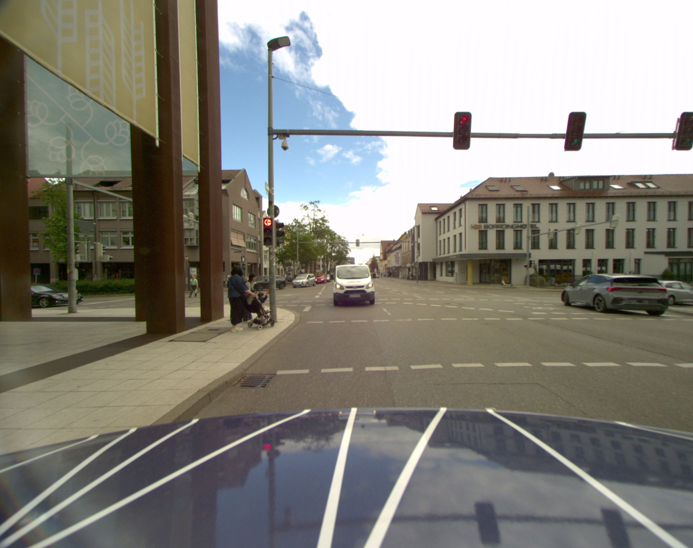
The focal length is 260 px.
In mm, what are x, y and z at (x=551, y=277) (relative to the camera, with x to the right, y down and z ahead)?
(23565, 398, 29426)

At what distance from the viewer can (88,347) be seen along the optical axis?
615 cm

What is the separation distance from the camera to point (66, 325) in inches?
336

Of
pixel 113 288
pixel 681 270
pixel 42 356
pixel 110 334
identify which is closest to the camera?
pixel 42 356

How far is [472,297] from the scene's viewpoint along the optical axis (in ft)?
54.4

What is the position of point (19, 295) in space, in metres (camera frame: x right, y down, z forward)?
(-10.52, 0.70, 8.86)

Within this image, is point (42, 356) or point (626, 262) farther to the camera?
point (626, 262)

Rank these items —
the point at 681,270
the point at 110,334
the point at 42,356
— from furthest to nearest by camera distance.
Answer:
the point at 681,270
the point at 110,334
the point at 42,356

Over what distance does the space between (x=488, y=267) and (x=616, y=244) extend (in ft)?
46.7

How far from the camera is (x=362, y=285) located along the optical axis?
1269 cm

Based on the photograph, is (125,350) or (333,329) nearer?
(125,350)

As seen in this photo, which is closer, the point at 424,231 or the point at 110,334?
the point at 110,334

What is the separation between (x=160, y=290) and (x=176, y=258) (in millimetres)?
848

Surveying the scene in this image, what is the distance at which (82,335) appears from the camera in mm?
7226

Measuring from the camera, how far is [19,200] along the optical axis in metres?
8.89

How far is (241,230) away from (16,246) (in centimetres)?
2717

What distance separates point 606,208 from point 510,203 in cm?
1138

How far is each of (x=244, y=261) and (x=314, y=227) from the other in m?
21.1

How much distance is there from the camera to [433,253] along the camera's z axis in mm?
44214

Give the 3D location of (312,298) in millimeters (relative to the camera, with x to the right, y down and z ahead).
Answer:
(-2141, 1625, 17309)

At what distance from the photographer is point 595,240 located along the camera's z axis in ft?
101

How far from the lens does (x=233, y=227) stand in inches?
1298

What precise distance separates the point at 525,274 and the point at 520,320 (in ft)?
91.1
